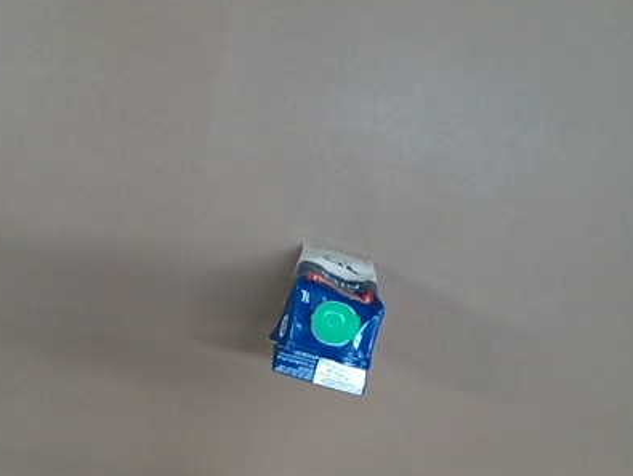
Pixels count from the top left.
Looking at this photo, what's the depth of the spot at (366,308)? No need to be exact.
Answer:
About 0.47 meters from the camera.
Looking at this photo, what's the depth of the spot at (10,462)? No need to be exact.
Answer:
About 0.67 meters from the camera.
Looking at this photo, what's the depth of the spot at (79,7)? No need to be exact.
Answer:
About 0.63 meters from the camera.
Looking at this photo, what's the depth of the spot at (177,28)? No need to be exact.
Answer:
About 0.63 meters from the camera.
